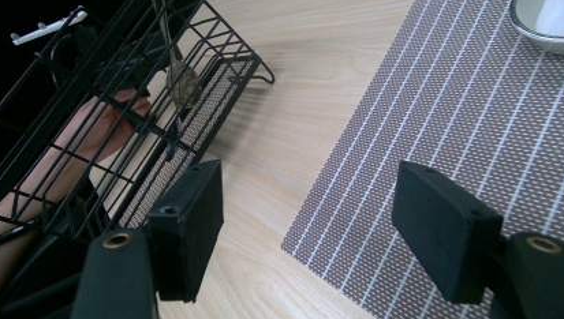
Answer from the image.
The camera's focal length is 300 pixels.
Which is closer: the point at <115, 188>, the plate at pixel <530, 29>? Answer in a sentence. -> The plate at pixel <530, 29> is closest.
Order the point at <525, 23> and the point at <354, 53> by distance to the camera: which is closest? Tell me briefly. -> The point at <525, 23>, I think.
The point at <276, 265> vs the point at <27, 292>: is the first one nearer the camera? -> Yes
